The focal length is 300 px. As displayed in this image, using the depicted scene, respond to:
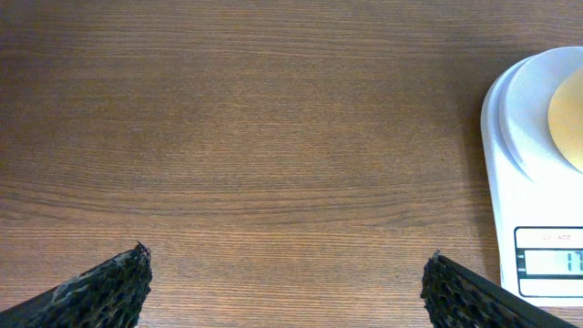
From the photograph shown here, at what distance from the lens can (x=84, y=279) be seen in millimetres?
71

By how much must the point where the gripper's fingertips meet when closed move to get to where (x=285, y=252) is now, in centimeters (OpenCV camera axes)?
(-0.5, 4.3, 16.3)

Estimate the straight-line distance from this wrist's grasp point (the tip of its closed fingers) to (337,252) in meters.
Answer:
0.17

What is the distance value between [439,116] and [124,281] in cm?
29.3

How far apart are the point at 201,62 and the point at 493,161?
0.29 metres

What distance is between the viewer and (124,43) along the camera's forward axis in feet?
1.02

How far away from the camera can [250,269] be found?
0.838ft

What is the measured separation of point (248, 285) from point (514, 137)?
25.5 cm

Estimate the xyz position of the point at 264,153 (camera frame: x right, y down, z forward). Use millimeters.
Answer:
(-26, -11, 281)

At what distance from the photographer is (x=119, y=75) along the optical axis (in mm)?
303

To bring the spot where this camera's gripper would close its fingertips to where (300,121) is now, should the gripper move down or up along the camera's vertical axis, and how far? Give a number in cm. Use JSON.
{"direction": "up", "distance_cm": 7.6}

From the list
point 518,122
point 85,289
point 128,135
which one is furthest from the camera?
point 128,135

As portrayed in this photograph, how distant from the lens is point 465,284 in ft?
0.26

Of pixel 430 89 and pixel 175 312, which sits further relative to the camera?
pixel 430 89

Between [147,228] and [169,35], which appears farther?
[169,35]

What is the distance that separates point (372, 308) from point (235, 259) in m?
0.12

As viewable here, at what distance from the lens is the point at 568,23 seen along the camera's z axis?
0.31 m

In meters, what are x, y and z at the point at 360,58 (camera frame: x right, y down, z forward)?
(0.070, -0.109, 0.305)

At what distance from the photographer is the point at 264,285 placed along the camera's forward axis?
0.828 ft

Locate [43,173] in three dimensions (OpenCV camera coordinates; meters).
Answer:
(-0.237, 0.008, 0.278)

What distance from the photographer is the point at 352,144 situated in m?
0.28

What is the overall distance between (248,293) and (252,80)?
20.1cm

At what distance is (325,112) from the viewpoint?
29.1 centimetres

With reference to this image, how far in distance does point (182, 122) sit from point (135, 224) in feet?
0.34

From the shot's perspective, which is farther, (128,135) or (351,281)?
(128,135)

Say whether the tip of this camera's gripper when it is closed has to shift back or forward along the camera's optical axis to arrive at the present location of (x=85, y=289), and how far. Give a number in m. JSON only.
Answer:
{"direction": "back", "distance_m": 0.028}

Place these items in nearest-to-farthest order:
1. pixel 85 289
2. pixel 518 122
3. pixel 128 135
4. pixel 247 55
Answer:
pixel 85 289 → pixel 518 122 → pixel 128 135 → pixel 247 55
